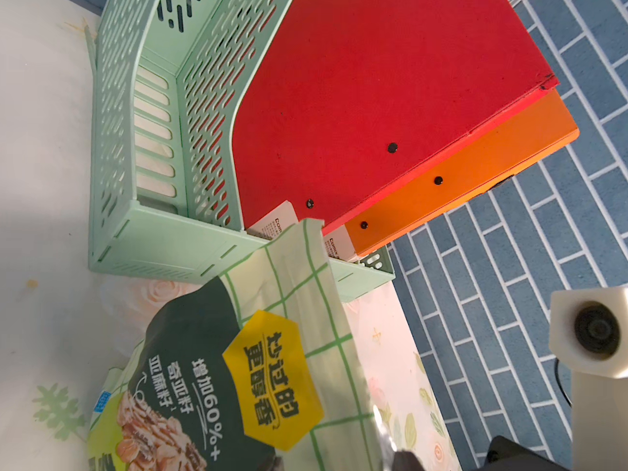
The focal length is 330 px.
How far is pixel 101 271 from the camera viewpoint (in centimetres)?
27.0

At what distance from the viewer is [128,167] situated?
236 mm

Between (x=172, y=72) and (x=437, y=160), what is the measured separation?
0.33m

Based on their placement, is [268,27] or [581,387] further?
[268,27]

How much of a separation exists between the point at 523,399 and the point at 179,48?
685mm

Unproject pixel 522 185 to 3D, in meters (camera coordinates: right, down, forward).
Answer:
(0.349, -0.076, 0.530)

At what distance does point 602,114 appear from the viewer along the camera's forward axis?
0.47 metres

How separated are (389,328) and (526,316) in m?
0.23

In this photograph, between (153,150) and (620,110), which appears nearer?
(153,150)

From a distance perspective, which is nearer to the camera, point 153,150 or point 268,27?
point 268,27

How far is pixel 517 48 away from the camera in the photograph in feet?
0.75

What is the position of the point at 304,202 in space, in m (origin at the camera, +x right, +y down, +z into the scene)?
(-0.008, -0.026, 0.310)

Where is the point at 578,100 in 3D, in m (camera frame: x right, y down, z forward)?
(0.404, -0.190, 0.491)

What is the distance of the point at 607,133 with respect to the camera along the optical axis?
463mm

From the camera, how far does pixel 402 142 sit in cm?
26.6

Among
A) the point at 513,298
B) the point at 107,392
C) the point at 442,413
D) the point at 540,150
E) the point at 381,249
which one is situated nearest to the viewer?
the point at 107,392

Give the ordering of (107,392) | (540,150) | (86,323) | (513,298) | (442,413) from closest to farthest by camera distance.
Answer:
1. (107,392)
2. (86,323)
3. (540,150)
4. (513,298)
5. (442,413)

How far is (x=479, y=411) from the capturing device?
1.796 ft

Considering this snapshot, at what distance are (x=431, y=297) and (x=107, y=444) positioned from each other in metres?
0.56

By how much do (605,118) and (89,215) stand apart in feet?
2.14

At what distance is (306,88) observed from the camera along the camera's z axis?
0.32 metres

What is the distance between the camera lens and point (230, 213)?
0.953ft

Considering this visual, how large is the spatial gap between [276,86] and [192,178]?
0.12m
